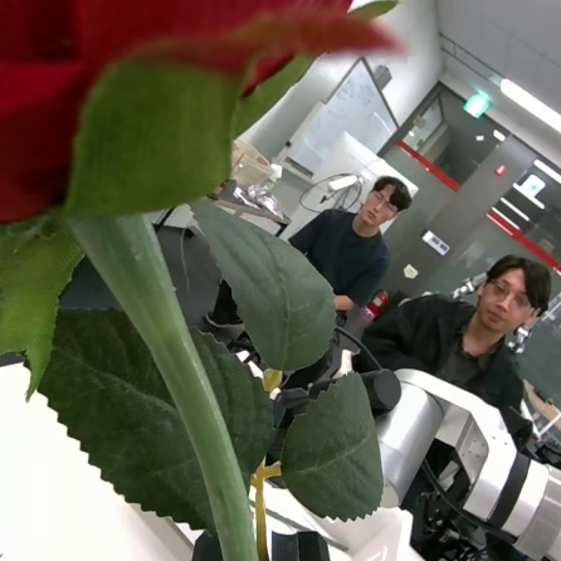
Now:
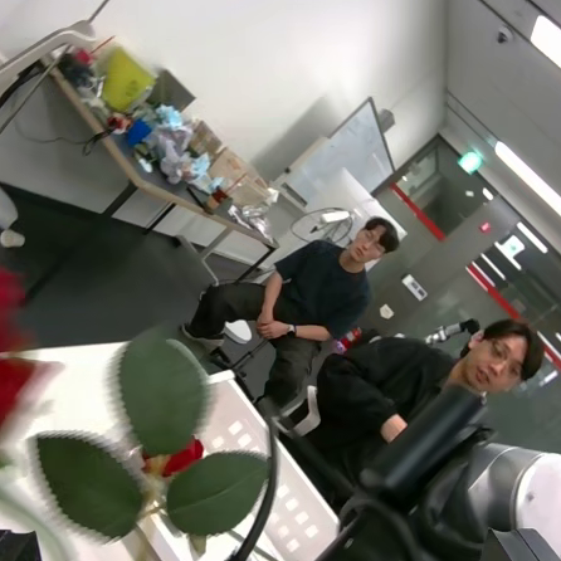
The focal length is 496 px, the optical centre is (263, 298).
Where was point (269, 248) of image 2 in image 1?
[281, 225]
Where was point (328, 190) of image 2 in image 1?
[333, 157]
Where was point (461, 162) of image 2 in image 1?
[466, 107]
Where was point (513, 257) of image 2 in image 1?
[535, 196]
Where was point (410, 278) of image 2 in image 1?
[430, 234]
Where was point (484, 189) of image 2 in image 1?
[495, 130]
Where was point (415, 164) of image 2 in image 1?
[419, 116]
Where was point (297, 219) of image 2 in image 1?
[305, 191]
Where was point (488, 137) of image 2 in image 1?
[492, 76]
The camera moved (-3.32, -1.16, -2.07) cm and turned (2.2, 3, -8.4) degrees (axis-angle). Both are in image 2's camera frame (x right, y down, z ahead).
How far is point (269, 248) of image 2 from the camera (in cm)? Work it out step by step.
In image 1: (281, 225)
Lens distortion: small
Corrected for the turn = (281, 225) rotated by (-2.2, -3, 8.4) degrees = (264, 246)
Shift in x = 264 − 269 = -5 px, too small to triangulate
Estimated depth ≈ 334.9 cm
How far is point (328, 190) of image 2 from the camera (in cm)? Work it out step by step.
In image 1: (333, 157)
Lens distortion: small
Corrected for the turn = (333, 157) rotated by (-2.2, -3, 8.4) degrees = (324, 188)
Shift in x = 324 − 328 = -4 px, too small to triangulate
Estimated depth ≈ 406.3 cm
